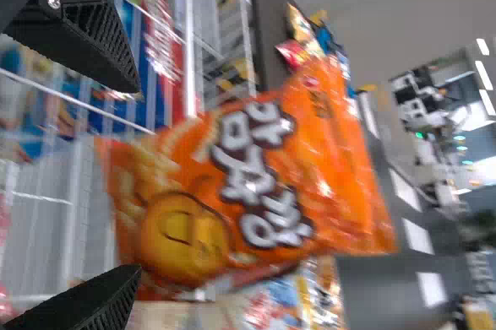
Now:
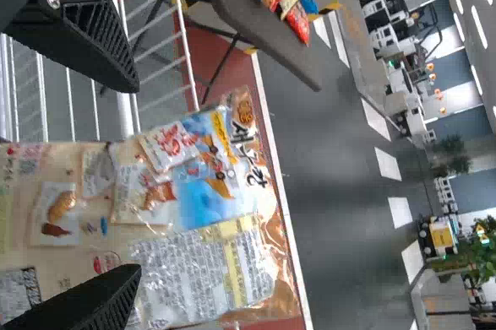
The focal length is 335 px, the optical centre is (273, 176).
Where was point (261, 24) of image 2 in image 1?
hidden
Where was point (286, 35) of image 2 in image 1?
hidden
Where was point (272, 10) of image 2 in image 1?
hidden
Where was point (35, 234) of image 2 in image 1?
out of view
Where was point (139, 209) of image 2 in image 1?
out of view
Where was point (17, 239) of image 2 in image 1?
out of view
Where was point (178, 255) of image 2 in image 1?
out of view
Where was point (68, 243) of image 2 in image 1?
out of view
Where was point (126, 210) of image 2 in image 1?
out of view
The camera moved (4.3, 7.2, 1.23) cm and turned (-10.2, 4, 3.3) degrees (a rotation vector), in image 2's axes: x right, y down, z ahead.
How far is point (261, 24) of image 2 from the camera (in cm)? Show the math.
Same point in image 1: hidden, so can't triangulate
Depth by eye ≈ 114.5 cm
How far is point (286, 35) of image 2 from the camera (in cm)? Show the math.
Same point in image 1: hidden, so can't triangulate
Depth by eye ≈ 130.6 cm
